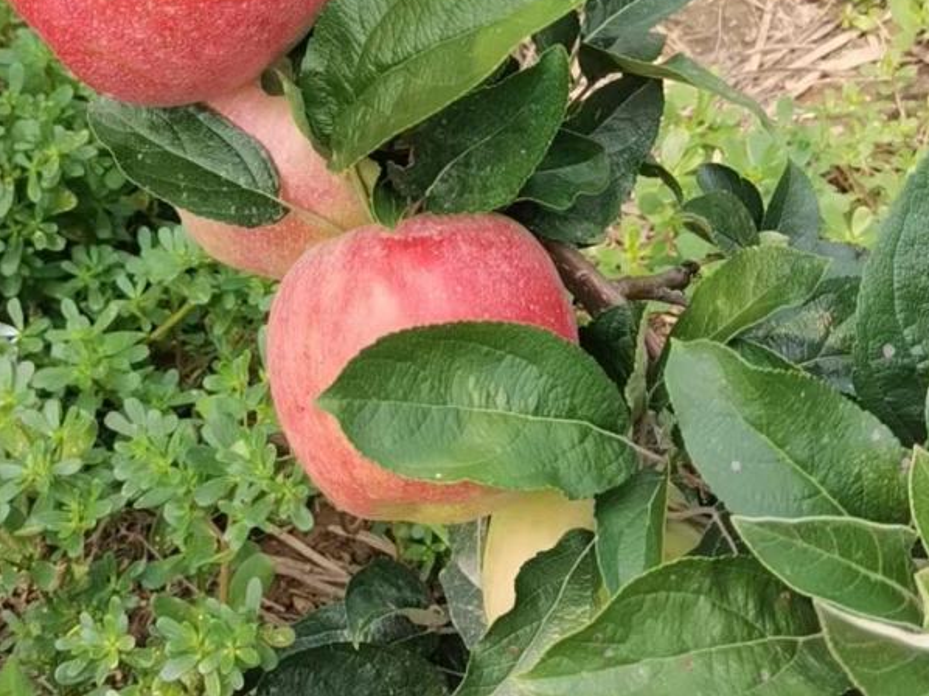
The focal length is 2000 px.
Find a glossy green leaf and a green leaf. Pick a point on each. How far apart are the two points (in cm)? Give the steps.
Glossy green leaf: at (692, 653), depth ~ 44.4 cm
Green leaf: at (485, 407), depth ~ 46.9 cm
Offset in the image plane ~ 6.8 cm
Depth offset = 46.9 - 44.4 = 2.5 cm
Straight-line distance = sqrt(offset in the image plane**2 + depth offset**2) = sqrt(6.8**2 + 2.5**2) = 7.2 cm
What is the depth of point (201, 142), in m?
0.522
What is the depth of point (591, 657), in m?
0.437
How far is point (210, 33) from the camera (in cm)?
47.9
